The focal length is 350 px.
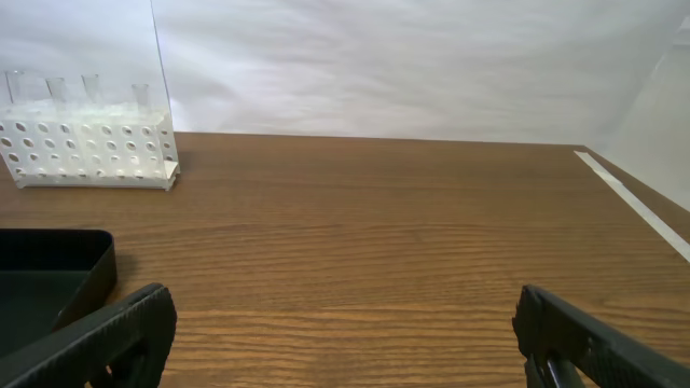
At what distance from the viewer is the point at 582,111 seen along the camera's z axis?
2.158 ft

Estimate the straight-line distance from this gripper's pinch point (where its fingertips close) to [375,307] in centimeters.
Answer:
22.8

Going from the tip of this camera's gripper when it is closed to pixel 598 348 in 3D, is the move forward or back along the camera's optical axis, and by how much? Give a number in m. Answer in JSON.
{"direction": "back", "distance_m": 0.031}

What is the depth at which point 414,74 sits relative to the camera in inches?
23.11

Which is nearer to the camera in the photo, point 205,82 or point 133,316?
point 133,316

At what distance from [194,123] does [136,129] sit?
0.20 metres

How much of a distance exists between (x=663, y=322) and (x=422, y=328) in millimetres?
232

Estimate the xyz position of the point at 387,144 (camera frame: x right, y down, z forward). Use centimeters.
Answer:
(7.4, -9.3, 62.0)

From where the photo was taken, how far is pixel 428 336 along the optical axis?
0.29 metres

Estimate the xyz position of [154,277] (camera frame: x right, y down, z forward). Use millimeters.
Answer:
(-175, 74, 322)

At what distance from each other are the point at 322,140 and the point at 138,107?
0.922 feet

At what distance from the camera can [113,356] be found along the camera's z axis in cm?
7.4

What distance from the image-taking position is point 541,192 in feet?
1.71

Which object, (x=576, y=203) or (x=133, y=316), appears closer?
(x=133, y=316)

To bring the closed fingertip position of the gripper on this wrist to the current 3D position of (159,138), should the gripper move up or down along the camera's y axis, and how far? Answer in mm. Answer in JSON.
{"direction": "up", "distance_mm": 98}

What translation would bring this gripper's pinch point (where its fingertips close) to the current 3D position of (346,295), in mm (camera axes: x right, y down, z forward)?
(1, 61, 224)

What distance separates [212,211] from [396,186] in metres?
0.24

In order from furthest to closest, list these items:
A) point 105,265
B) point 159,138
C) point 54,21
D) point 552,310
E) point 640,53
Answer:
point 640,53 → point 54,21 → point 159,138 → point 105,265 → point 552,310

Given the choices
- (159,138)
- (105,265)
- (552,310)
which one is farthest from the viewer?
(159,138)

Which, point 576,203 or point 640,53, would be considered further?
point 640,53

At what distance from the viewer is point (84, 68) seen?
0.53 meters

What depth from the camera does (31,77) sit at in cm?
52.6

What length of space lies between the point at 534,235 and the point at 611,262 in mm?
83

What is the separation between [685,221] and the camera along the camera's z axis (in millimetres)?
484

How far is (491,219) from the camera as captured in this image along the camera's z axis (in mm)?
449

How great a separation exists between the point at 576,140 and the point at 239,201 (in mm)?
653

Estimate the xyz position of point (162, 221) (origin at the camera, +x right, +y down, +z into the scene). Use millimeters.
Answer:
(-204, 27, 391)
